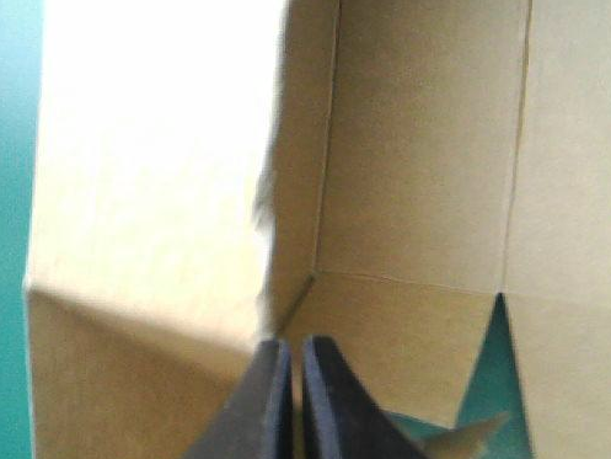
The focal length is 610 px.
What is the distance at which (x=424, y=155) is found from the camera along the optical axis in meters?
0.317

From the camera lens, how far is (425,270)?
317 mm

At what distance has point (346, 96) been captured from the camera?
32.8 centimetres

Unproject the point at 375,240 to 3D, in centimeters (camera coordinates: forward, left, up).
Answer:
(32.6, -3.7, -0.6)

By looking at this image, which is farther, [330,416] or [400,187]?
[400,187]

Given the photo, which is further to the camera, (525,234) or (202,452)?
(525,234)

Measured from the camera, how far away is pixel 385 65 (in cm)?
32.1

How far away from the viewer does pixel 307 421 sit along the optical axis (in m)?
0.102

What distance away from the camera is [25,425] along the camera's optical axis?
0.407m

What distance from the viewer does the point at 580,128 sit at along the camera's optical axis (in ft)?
0.961

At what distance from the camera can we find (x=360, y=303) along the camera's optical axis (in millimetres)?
320

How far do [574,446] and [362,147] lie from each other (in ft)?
0.575

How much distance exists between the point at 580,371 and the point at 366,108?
0.164m

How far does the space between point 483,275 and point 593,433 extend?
85 mm

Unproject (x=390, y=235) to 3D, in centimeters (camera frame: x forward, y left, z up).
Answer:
(32.3, -4.5, -0.3)

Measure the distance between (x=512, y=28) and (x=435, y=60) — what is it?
0.124ft

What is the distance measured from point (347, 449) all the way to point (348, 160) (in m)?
0.260

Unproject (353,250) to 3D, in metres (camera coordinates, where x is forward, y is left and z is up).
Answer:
(0.330, -0.026, -0.011)

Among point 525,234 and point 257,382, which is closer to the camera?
point 257,382

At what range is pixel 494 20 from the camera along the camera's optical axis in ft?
0.993

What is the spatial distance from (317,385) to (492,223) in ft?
0.760
